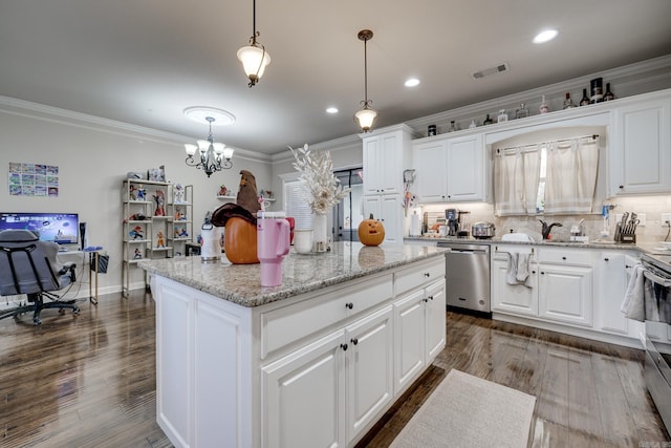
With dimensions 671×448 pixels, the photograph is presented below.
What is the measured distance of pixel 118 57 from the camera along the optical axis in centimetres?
284

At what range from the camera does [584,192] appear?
335cm

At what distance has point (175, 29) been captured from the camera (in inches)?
96.7

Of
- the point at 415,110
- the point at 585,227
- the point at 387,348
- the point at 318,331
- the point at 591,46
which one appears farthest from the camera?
the point at 415,110

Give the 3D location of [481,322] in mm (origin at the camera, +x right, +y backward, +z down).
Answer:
(1717, -3400, 1157)

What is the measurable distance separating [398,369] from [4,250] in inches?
166

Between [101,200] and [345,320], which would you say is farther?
[101,200]

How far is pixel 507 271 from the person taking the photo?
335cm

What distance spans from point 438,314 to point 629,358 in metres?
1.78

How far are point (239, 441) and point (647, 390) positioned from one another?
2.73 m

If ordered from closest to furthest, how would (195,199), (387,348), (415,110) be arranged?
1. (387,348)
2. (415,110)
3. (195,199)

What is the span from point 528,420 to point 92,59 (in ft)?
15.4

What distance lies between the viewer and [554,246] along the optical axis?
3072 mm

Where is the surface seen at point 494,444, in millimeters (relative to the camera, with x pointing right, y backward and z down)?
(852, -1553, 1180)

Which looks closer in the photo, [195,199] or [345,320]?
[345,320]

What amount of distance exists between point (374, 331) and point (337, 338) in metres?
0.33

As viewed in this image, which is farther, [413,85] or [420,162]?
[420,162]

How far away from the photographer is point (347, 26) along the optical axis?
2443 millimetres

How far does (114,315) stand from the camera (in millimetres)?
3633

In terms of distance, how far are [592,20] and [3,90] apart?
6355mm

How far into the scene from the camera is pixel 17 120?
396 cm

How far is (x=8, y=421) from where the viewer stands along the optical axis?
172 centimetres

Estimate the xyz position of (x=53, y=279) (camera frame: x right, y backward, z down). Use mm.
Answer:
(-3335, -3432, 658)
